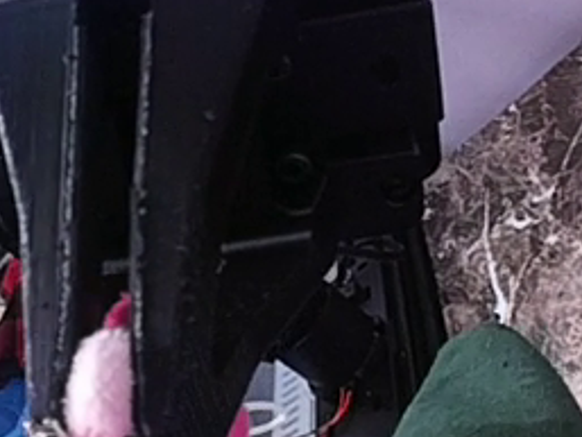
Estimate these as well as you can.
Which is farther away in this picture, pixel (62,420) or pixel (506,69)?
My answer is pixel (506,69).
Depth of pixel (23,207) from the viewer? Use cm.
I'd estimate 10.1 cm.
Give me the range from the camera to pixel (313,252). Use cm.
Roughly 14.1 cm.
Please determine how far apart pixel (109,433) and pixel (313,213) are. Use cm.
roughly 7.0 cm
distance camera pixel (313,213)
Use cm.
It's 14.1 cm away.
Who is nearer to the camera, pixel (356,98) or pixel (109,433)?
That's pixel (109,433).
